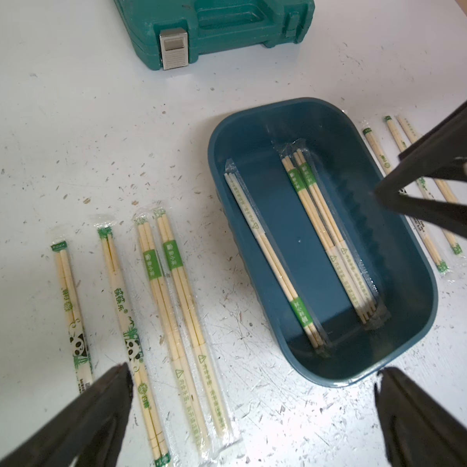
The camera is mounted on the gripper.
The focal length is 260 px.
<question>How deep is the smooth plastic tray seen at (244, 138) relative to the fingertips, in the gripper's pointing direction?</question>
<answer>9.2 in</answer>
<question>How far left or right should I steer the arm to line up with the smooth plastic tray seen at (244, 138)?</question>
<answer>left by 0.5 in</answer>
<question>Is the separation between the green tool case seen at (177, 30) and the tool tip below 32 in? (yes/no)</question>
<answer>yes</answer>
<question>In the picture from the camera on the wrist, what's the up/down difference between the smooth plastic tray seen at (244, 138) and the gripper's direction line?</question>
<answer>up by 1.8 in</answer>
